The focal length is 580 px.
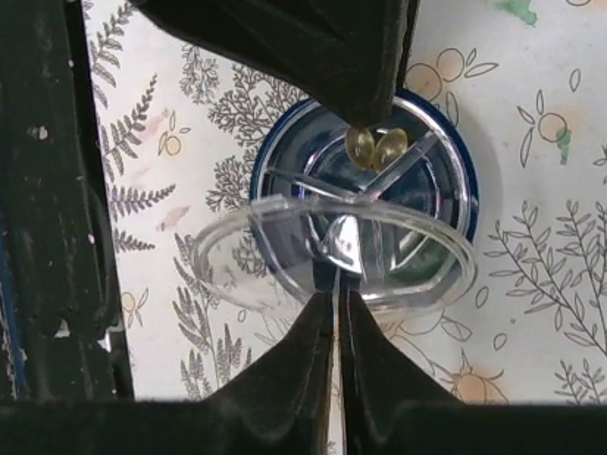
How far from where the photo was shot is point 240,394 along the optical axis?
8.2 centimetres

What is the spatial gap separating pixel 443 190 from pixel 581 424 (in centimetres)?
14.4

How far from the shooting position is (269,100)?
20.7cm

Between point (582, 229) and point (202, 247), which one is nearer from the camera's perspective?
point (582, 229)

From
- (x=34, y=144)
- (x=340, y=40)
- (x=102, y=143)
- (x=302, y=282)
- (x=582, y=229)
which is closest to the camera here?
(x=340, y=40)

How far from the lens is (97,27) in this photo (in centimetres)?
23.7

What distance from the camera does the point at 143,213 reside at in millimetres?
241

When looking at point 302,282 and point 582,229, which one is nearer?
point 582,229

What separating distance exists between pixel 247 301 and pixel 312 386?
0.130m

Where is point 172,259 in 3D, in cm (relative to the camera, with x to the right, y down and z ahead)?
(-5.3, 1.3, 23.9)

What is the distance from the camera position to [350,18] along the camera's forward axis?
131mm

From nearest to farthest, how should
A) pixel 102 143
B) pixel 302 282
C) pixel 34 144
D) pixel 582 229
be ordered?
pixel 582 229
pixel 302 282
pixel 102 143
pixel 34 144

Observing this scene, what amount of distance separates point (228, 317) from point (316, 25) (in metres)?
0.131

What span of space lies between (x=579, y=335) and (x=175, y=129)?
0.162m

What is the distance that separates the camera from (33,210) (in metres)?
0.276

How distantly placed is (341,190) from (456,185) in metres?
0.037

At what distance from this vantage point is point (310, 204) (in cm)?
18.8

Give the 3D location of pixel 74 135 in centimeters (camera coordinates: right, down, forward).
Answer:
(-9.9, -4.0, 25.8)

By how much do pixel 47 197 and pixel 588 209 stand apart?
0.226 m

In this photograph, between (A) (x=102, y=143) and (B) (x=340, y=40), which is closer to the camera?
(B) (x=340, y=40)

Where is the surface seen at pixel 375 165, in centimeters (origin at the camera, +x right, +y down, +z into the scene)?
(2.3, -2.0, 18.0)

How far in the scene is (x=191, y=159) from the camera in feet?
0.742

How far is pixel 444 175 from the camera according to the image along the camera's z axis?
0.171 m
